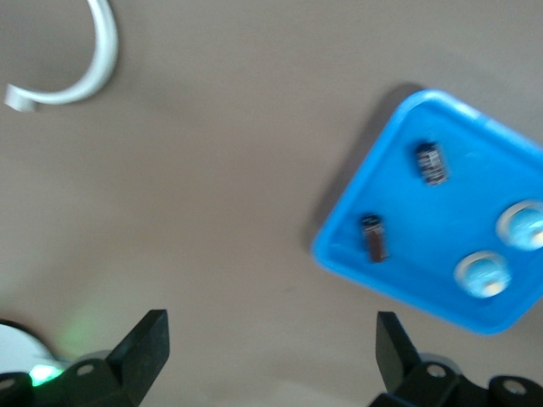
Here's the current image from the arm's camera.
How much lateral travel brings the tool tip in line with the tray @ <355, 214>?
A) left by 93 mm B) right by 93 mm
B

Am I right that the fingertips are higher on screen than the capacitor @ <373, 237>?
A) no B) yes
A

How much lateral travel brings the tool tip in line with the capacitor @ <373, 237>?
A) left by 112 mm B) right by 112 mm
B

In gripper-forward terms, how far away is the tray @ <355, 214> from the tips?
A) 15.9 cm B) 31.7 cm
B

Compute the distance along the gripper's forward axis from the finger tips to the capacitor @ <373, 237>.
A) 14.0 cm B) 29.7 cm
B

